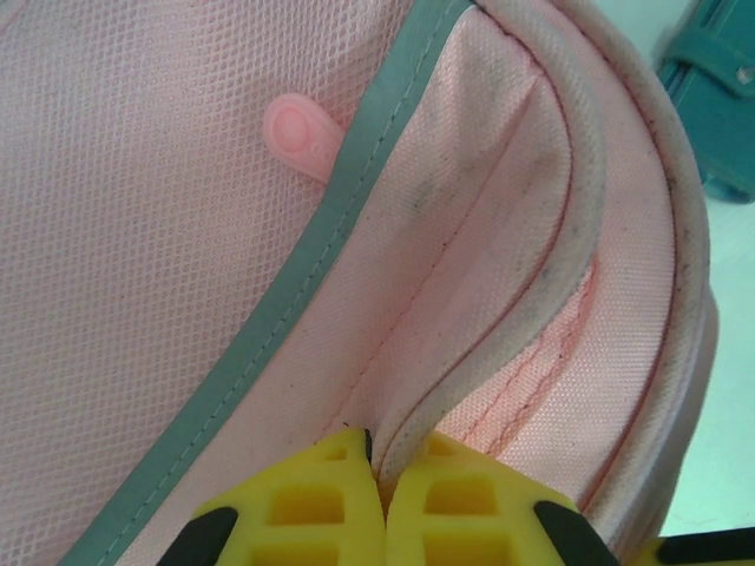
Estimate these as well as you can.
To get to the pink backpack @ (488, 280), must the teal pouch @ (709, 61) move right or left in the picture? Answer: left
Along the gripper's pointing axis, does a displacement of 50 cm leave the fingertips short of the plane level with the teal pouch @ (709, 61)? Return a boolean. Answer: False
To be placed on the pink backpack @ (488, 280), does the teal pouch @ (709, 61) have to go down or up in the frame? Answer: down
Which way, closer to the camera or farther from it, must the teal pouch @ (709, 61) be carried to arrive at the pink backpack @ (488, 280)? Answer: closer
